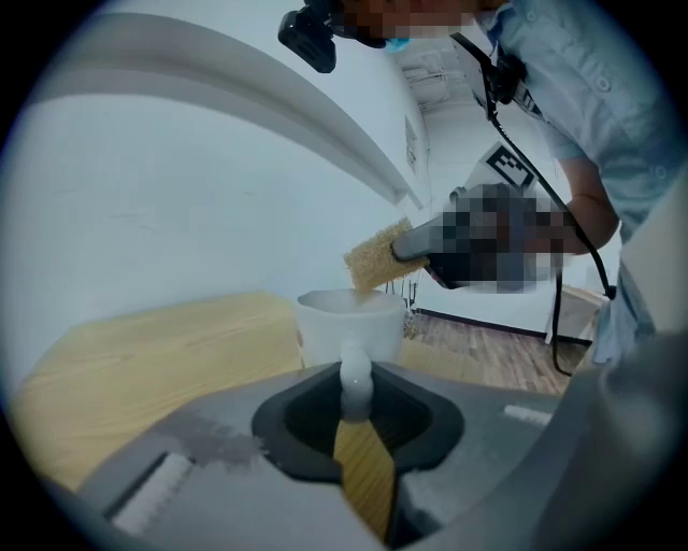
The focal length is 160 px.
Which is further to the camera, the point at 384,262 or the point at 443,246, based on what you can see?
the point at 384,262

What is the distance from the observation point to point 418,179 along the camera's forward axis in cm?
143.9

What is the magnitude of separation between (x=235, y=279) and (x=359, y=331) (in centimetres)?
50.2

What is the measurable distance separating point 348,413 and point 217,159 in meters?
0.624

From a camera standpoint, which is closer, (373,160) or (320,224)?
(320,224)

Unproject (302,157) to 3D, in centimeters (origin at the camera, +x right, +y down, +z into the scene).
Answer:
(-18.2, -49.7, 56.6)

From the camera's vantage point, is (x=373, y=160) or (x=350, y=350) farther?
(x=373, y=160)

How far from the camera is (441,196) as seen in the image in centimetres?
172.2

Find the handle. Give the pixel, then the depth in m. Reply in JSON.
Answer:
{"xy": [354, 380], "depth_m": 0.084}

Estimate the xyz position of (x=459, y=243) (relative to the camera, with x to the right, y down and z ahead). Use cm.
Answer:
(10.0, -3.1, 12.6)

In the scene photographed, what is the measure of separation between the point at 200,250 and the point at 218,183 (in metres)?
0.200

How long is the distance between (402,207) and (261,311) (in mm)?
1501

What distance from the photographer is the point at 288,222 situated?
1.922ft

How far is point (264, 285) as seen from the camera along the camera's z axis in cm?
54.8

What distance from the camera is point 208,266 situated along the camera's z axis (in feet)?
1.256

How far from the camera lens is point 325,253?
0.785 m

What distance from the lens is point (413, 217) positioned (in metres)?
1.614

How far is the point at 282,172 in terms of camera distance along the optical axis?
516 mm
